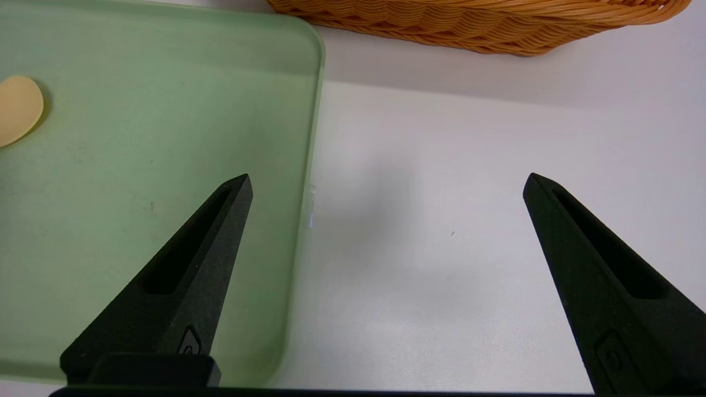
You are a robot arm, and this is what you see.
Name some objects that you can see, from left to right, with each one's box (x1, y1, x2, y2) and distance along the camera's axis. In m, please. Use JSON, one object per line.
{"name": "green plastic tray", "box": [0, 0, 324, 386], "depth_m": 0.264}
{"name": "beige oval object", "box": [0, 76, 44, 147], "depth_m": 0.252}

